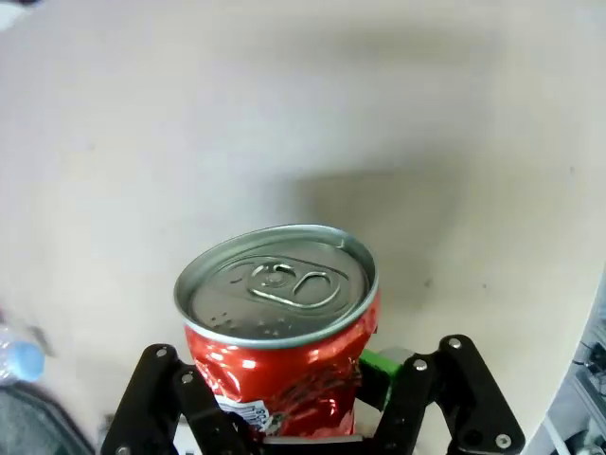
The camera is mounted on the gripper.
i need the depth for the red can near (279, 332)
Answer in cm. Just the number.

9.9

i need the depth for the point at (152, 145)
Answer in cm. Just the number.

16.1

i need the depth for the point at (504, 203)
Answer in cm. Just the number.

15.8

i need the depth for the point at (585, 140)
Answer in cm. Just the number.

14.1

i need the depth for the point at (282, 389)
Answer in cm. Just the number.

9.7

i need the depth for the point at (234, 341)
Answer in cm. Just the number.

9.5

